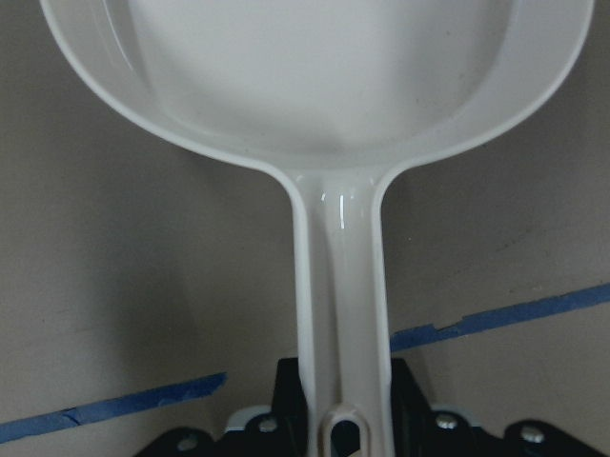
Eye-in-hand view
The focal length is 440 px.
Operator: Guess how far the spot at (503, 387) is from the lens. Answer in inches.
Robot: 9.4 in
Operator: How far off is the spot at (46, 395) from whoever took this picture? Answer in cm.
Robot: 22.3 cm
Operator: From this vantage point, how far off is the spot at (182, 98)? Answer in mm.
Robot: 215 mm
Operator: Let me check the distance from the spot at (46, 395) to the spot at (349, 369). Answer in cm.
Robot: 16.9 cm
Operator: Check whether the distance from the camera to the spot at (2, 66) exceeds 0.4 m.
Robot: No
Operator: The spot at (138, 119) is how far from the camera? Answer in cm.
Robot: 18.2 cm
